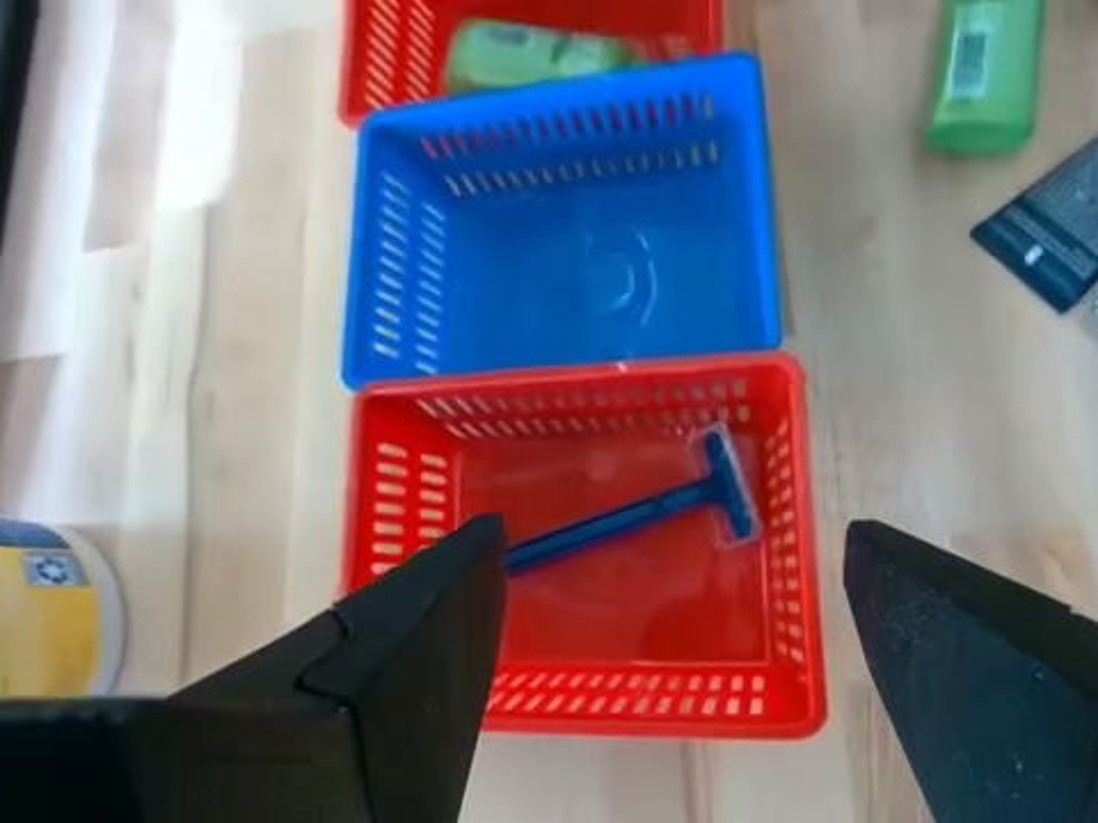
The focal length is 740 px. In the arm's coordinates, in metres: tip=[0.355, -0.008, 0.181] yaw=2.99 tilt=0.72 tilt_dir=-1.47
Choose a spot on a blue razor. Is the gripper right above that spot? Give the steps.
Blue razor: pixel (639, 524)
Going straight down, the gripper lands at: (743, 626)
Error right in the image ≈ -0.035 m
Error up in the image ≈ 0.035 m
Image right, in the arm's axes = (cos(yaw), sin(yaw)) = (cos(2.99), sin(2.99)) = (-0.989, 0.151)
Image up, in the arm's axes = (-sin(yaw), cos(yaw)) = (-0.151, -0.989)
Move = error right × image right + error up × image up = -0.035 × (-0.989, 0.151) + 0.035 × (-0.151, -0.989) = (0.029, -0.040) m
Goal = tip + move = (0.355, -0.008) + (0.029, -0.040) = (0.384, -0.048) m
Distance to move = √(0.029² + (-0.040)²) = 0.049 m
Lined up (within 0.02 m)? 0.049 ≥ 0.02, so no
